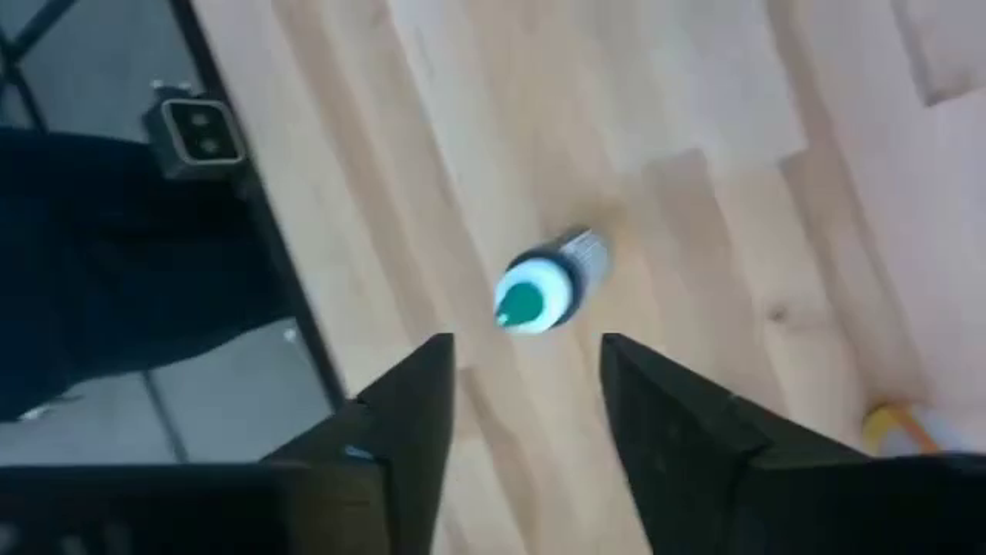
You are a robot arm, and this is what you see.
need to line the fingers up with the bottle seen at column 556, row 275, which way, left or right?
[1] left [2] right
[2] right
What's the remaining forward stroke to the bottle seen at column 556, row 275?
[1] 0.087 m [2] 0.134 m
[1] 0.087 m
